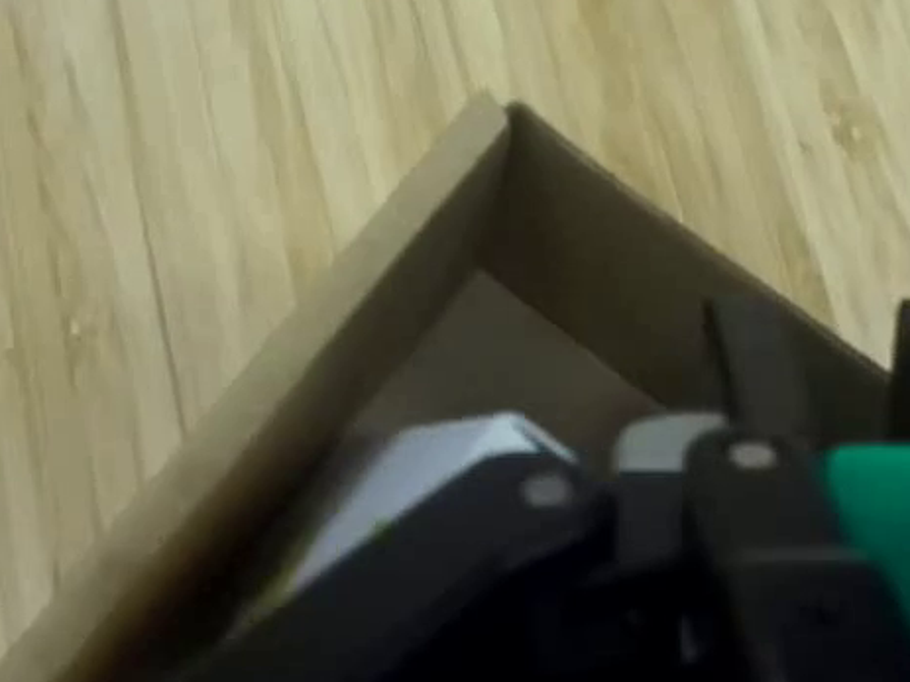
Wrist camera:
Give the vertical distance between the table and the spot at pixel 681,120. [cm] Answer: 0.0 cm.
